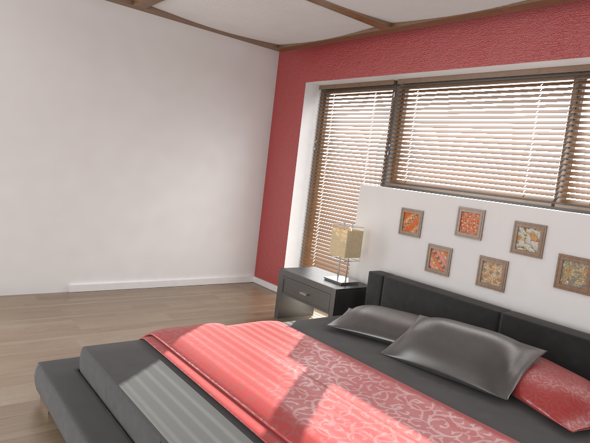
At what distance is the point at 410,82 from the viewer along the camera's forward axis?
13.6 feet

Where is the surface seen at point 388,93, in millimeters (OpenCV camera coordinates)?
(799, -1094, 4360)

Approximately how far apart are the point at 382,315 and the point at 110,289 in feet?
8.59

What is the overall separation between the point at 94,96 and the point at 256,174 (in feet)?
5.80

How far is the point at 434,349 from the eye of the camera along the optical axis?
2.64 meters

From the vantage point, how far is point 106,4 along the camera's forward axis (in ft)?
13.8

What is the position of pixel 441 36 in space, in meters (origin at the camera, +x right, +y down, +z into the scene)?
(1.08, -1.36, 3.75)

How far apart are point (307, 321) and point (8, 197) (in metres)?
2.55

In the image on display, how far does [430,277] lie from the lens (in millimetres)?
3645

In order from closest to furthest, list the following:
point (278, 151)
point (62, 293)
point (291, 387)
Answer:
point (291, 387)
point (62, 293)
point (278, 151)

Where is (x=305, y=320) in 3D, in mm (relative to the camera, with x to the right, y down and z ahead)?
(68, 635, 3282)

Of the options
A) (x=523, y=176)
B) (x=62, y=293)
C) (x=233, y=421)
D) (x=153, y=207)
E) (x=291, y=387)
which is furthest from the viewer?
(x=153, y=207)

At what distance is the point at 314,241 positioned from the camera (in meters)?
5.08

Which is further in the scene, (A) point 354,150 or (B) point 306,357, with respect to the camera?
(A) point 354,150

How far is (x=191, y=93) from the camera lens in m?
4.77

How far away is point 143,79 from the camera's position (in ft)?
14.7

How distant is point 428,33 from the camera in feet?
12.6

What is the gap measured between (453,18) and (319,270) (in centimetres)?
220

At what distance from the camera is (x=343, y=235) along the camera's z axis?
3922mm

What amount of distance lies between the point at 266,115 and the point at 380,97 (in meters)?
1.37

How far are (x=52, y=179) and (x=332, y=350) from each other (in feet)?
9.18

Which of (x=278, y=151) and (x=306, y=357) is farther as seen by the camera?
(x=278, y=151)

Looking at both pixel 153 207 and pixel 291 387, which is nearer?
pixel 291 387
